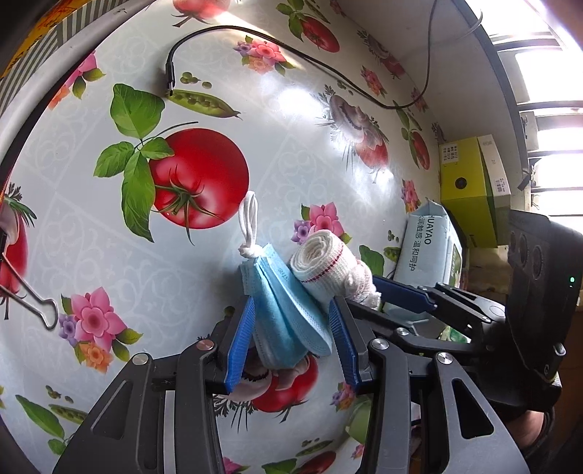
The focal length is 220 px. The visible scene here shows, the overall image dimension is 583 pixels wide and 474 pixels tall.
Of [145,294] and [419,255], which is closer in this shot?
[145,294]

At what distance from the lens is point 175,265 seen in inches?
4.82

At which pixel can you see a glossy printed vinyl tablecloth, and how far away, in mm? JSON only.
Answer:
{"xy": [255, 153], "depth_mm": 150}

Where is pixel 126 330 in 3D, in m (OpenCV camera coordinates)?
(-0.100, 0.052, 0.103)

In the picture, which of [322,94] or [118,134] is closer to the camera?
[118,134]

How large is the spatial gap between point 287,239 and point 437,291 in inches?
5.14

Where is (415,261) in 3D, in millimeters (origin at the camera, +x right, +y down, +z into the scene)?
(138, 18, 219)

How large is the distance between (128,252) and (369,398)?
0.957ft

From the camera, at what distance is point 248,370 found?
0.15 metres

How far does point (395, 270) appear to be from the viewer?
0.782ft

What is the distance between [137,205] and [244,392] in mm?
152

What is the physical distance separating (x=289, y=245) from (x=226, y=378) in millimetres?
112

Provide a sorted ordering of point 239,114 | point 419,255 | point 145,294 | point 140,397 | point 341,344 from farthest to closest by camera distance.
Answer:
1. point 419,255
2. point 239,114
3. point 145,294
4. point 341,344
5. point 140,397

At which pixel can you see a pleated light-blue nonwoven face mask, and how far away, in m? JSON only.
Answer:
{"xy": [281, 314], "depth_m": 0.127}

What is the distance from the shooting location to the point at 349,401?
0.685ft

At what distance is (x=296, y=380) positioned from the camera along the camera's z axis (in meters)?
0.17

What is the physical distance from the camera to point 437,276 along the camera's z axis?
19.7 centimetres

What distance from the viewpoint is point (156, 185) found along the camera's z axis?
0.378 feet

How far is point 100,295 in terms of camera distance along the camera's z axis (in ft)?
0.31
